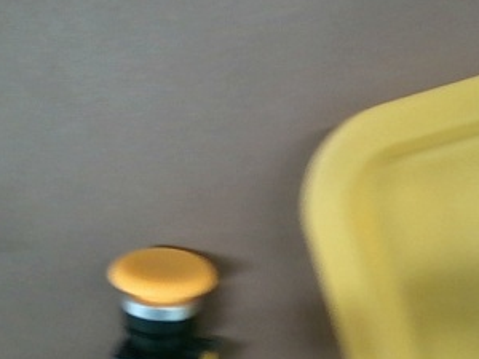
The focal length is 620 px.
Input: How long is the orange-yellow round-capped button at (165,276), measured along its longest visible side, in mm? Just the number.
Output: 42
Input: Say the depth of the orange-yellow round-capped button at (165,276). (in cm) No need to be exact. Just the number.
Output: 24
